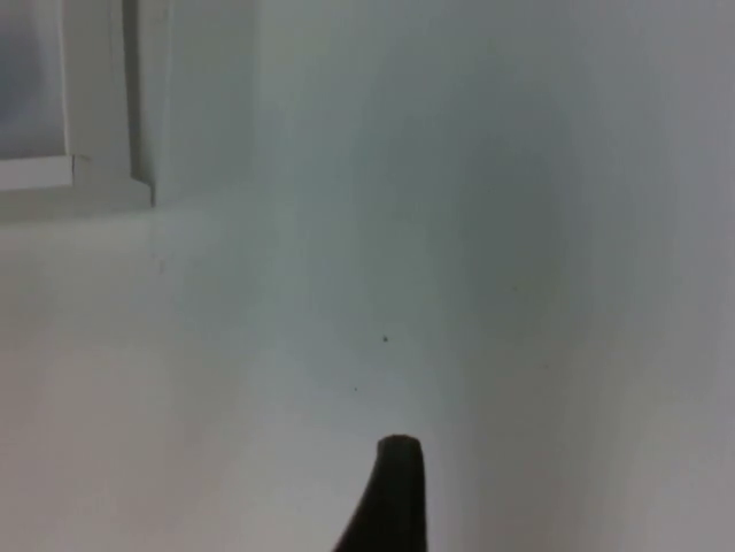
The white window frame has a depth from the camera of 11.0 inches.
